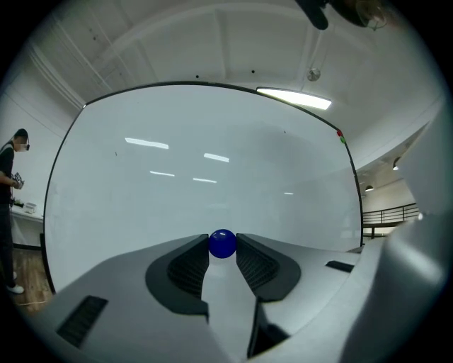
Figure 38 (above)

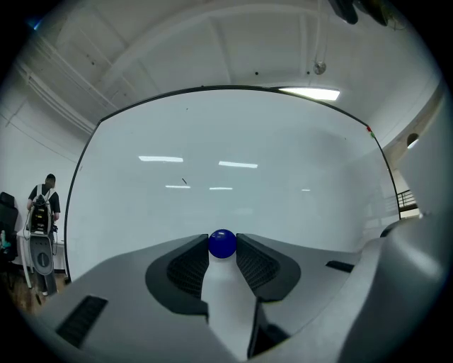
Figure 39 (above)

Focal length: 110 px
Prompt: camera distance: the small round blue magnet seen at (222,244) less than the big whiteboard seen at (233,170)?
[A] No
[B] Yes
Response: B

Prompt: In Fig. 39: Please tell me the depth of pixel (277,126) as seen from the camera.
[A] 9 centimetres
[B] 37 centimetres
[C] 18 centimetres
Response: C

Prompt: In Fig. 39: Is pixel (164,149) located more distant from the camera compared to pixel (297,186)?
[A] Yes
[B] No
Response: A

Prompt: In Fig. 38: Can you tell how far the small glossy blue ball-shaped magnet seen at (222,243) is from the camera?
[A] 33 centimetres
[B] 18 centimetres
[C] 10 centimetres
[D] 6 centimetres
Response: C

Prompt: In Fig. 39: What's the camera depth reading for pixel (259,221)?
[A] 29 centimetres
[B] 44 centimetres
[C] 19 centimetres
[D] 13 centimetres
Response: D

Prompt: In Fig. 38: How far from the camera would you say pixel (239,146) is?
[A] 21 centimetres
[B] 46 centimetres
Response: A

